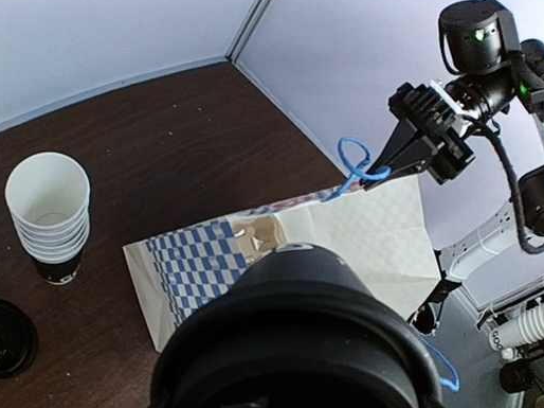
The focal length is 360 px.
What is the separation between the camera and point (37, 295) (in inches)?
16.07

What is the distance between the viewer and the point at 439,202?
81.7cm

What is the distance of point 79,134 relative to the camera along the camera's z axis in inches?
23.01

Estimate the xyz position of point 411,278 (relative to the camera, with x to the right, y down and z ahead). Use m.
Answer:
(0.149, 0.078, 0.356)

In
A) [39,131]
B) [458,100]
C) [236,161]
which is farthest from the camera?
[236,161]

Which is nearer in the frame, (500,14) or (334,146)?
(500,14)

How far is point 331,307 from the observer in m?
0.08

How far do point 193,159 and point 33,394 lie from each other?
491 millimetres

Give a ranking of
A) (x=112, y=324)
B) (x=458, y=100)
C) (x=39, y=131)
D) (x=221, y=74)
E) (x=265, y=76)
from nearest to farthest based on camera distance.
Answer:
(x=458, y=100) < (x=112, y=324) < (x=39, y=131) < (x=221, y=74) < (x=265, y=76)

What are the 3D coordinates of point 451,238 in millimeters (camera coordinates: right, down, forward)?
(461, 84, 833)

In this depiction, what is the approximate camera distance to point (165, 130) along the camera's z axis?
68.5cm

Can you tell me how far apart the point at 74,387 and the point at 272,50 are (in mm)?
879

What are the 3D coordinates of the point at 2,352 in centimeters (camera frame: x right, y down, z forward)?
(-30.6, 15.7, 29.7)

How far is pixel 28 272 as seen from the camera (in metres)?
0.42

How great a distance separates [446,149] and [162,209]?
0.45 m

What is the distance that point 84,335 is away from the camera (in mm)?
413

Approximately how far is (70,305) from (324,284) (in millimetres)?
463

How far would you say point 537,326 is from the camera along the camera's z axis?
675 mm

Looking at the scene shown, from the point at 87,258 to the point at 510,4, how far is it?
89.2 centimetres

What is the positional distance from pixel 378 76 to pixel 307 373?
0.82 metres

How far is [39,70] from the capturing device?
518 mm

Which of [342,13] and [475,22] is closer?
[475,22]
